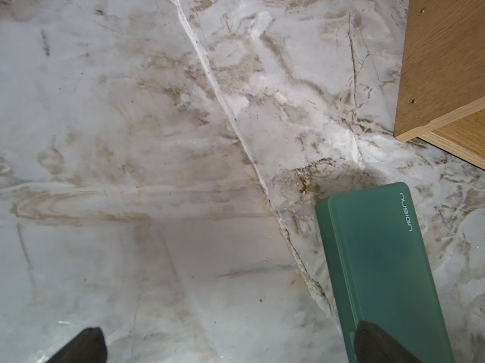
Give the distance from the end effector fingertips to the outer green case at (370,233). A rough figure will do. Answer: 13 centimeters
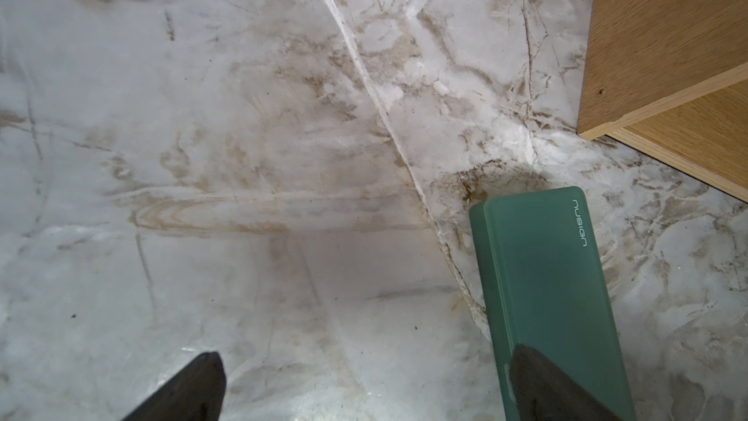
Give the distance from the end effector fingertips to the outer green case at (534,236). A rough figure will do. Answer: 13 centimeters
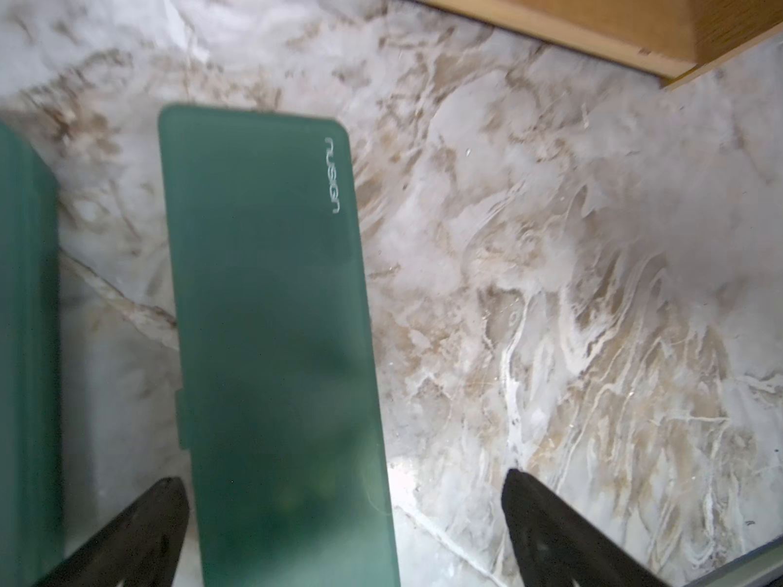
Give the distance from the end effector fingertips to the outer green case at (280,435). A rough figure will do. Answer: 3 centimeters
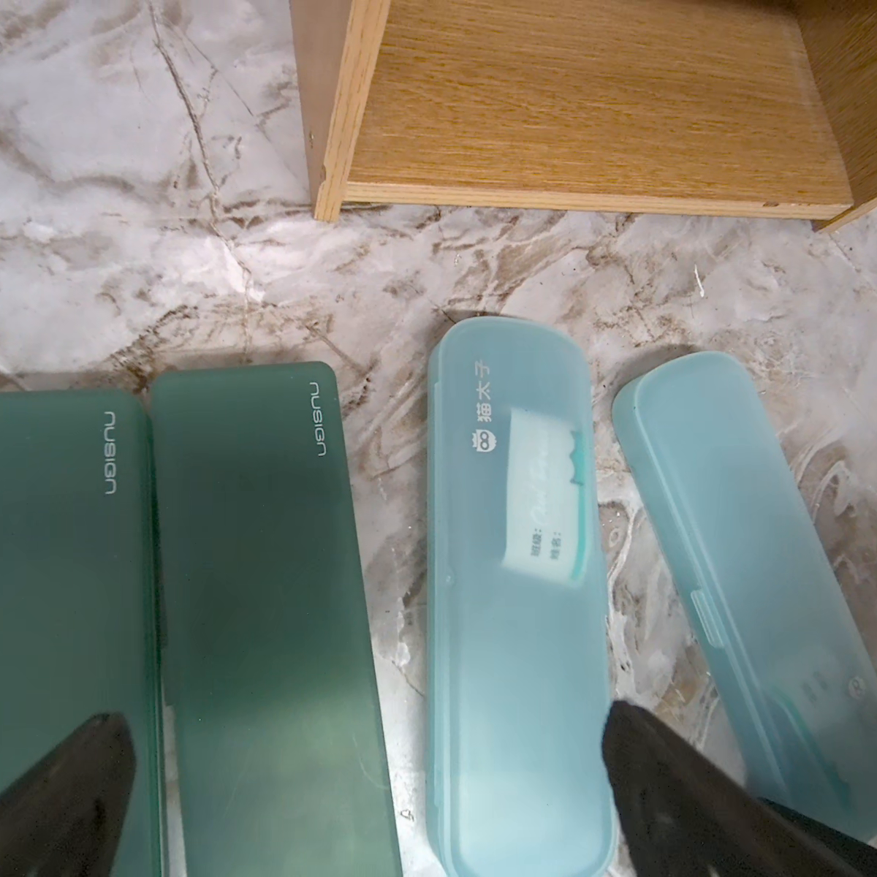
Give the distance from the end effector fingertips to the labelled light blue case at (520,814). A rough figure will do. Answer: 13 centimeters
